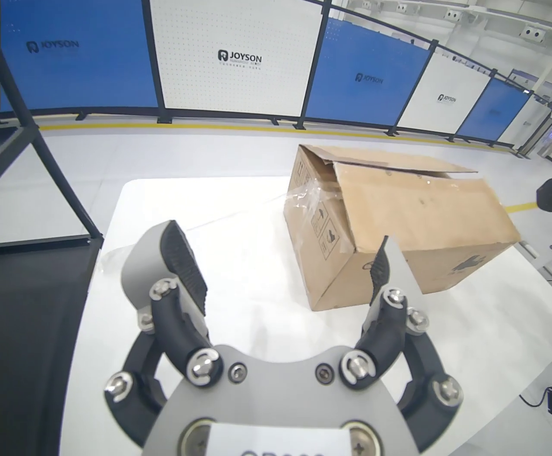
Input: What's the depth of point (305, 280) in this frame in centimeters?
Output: 34.3 cm
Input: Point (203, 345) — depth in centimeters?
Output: 6.8 cm
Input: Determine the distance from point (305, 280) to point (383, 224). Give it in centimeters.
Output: 16.0 cm
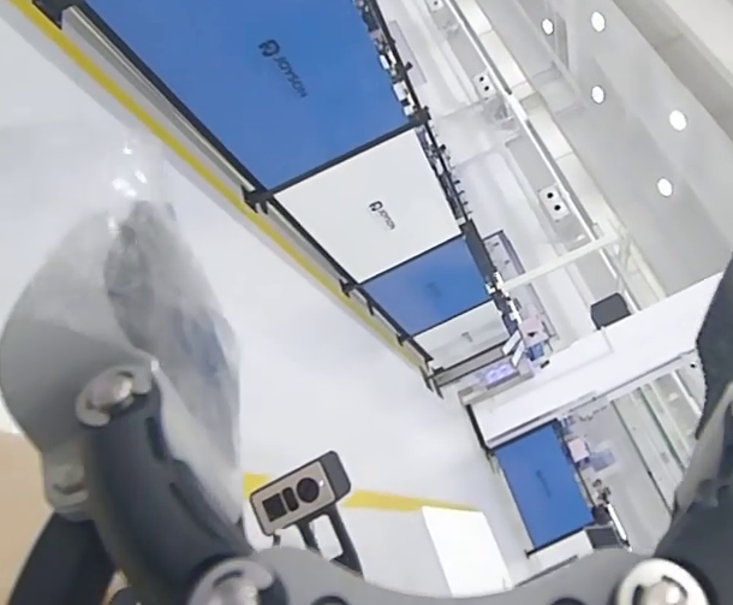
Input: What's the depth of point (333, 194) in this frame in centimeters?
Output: 347.4 cm
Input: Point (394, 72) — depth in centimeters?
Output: 279.7 cm
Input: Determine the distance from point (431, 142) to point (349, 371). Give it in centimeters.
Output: 151.3 cm
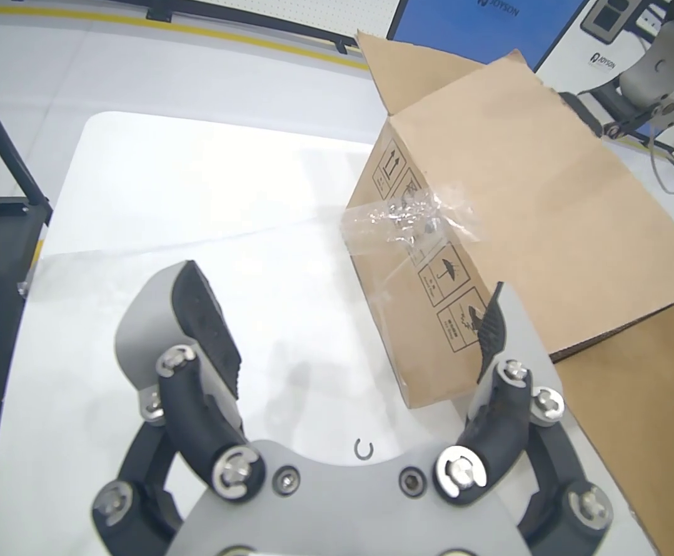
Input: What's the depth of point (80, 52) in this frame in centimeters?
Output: 134.6 cm
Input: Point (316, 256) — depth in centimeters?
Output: 36.1 cm
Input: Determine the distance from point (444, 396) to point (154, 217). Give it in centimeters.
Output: 34.2 cm
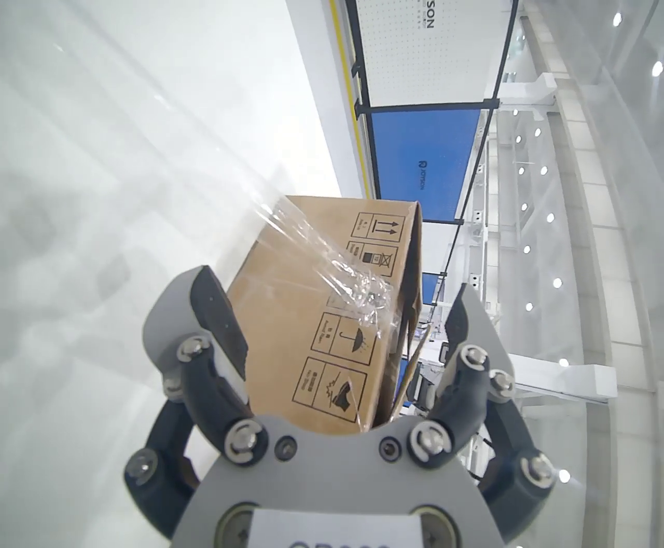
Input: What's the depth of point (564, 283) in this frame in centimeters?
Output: 473.1 cm
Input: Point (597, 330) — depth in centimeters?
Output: 400.1 cm
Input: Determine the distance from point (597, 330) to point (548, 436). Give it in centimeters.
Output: 233.7 cm
